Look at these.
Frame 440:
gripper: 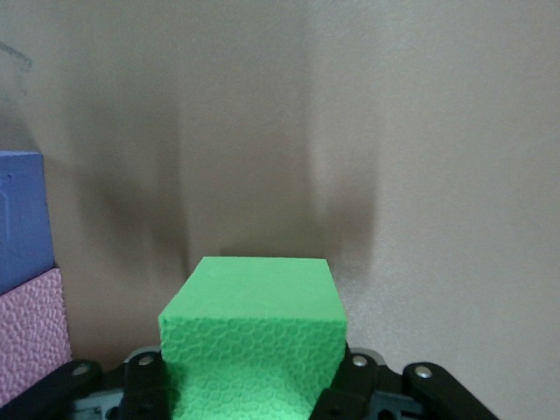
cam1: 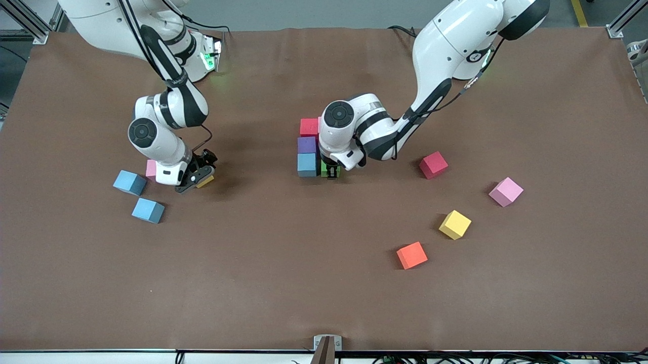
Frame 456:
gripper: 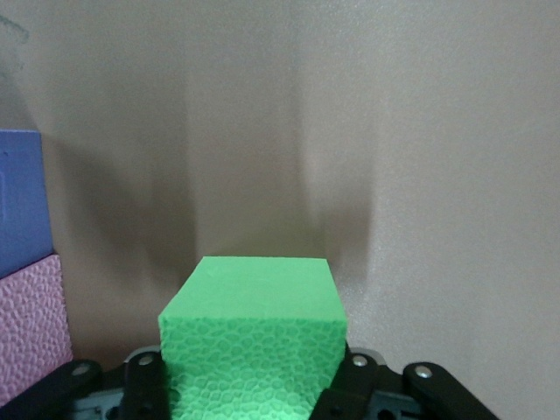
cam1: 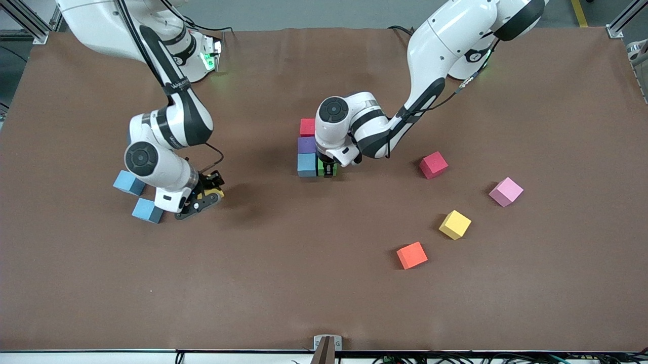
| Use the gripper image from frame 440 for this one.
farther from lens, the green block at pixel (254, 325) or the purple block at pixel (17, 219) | The purple block |
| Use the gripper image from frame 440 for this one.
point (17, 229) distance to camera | 6.0 in |
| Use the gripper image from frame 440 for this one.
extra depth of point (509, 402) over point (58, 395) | 3.2 in |
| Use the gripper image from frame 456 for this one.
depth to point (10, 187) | 5.5 in |
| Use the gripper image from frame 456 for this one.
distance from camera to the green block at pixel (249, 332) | 4.3 in |
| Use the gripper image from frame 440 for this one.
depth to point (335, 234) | 6.5 in |
